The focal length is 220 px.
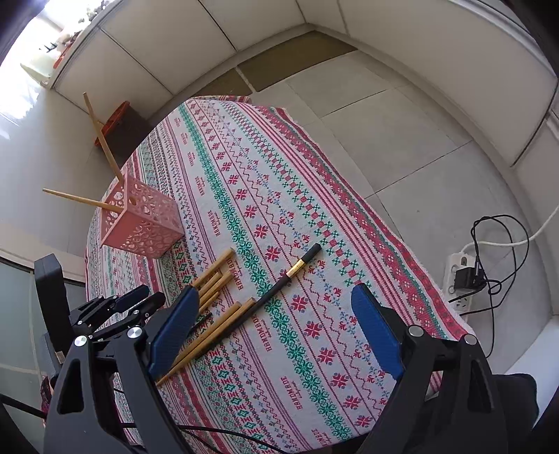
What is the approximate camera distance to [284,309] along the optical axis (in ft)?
0.654

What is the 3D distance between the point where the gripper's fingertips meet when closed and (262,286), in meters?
0.090

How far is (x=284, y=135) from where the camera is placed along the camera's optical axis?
0.879ft

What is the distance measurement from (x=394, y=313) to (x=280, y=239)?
153 millimetres

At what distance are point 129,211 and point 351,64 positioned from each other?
873 mm

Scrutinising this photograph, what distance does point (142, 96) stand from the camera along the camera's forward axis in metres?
0.803

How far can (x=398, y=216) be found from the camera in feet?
1.382

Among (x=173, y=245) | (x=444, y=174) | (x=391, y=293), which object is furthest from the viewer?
(x=444, y=174)

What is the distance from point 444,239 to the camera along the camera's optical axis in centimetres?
36.4

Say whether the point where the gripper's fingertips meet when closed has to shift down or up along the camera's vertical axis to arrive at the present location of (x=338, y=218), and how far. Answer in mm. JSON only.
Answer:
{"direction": "up", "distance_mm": 49}

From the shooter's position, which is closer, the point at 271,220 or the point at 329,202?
the point at 329,202

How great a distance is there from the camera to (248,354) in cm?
19.9

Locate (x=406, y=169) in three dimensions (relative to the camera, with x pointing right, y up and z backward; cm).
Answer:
(31.6, 15.0, -44.0)

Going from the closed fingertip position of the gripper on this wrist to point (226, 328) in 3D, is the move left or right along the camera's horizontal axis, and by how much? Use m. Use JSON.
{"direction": "left", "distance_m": 0.055}

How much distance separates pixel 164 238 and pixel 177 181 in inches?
4.48

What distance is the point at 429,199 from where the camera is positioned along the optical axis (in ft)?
1.311

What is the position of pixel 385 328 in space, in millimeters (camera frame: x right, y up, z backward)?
(44, -40, -73)

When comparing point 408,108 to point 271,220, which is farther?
point 408,108

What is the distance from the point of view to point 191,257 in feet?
0.869

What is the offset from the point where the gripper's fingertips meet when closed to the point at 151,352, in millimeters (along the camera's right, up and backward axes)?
(-47, -8, 69)

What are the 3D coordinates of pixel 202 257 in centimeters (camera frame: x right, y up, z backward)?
(-9.1, -3.3, -25.7)

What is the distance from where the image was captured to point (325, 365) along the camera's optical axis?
167mm

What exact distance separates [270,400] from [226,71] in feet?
4.249

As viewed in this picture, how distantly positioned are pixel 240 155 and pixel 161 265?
19.7 cm

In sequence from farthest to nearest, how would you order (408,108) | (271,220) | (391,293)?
(408,108) → (271,220) → (391,293)

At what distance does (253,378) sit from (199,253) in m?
0.163

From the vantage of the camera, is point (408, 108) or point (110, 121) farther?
point (110, 121)
